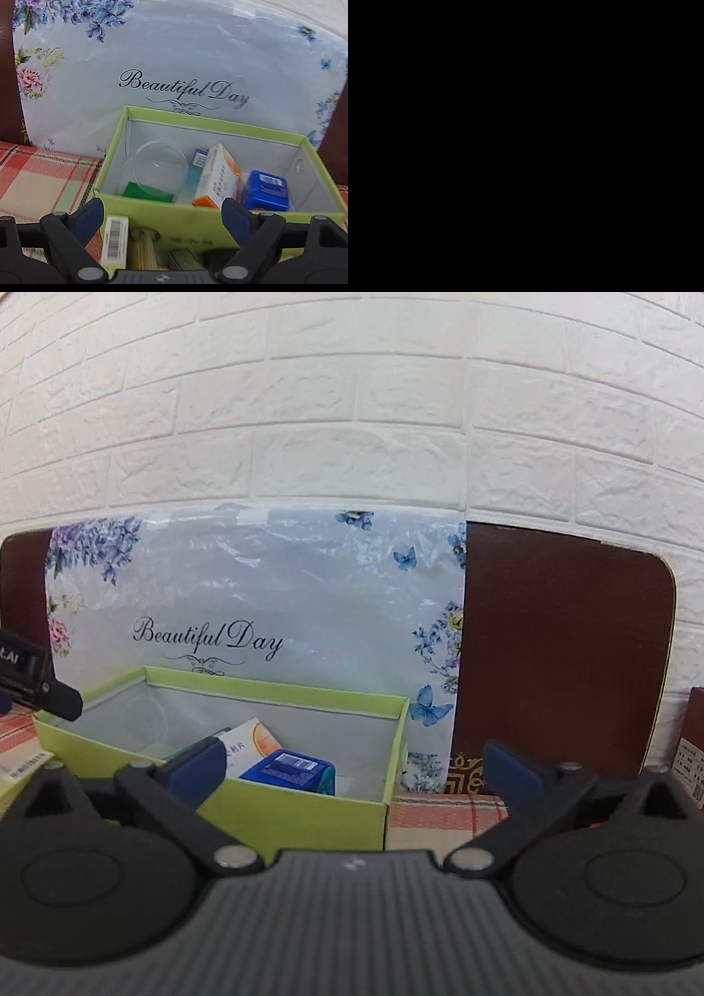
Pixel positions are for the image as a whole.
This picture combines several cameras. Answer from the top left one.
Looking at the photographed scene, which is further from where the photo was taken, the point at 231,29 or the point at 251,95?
the point at 251,95

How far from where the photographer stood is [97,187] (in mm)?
206

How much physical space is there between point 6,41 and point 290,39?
39.0cm

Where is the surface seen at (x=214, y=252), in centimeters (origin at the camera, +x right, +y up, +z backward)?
(4.5, -11.8, -24.3)

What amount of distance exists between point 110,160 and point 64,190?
11.0cm

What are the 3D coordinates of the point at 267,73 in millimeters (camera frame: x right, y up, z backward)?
(125, 90, -302)

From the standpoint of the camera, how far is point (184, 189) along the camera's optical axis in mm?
299

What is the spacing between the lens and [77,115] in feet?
1.106

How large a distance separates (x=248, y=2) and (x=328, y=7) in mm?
128

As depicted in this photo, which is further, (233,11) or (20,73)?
(20,73)

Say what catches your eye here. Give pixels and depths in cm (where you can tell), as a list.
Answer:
- clear glass dish (161, 165)
- blue pack (266, 190): 28.9 cm
- orange-white carton (220, 176): 30.8 cm
- desk (0, 176): 29.3 cm

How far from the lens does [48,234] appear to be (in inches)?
3.01

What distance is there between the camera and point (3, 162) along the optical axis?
1.037 feet

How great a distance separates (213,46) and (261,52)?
2.49 inches

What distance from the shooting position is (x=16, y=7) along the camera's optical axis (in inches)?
9.56

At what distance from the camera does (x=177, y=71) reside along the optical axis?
30.3 cm

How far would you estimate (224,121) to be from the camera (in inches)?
13.28
